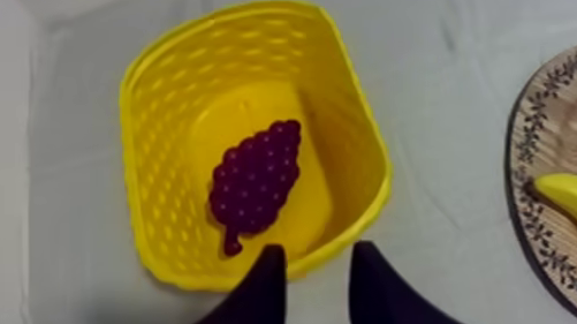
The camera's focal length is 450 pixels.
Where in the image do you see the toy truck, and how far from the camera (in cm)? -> not in this picture
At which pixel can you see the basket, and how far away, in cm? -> (x=156, y=84), 40.3 centimetres
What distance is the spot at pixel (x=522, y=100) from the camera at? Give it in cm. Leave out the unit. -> 40.4
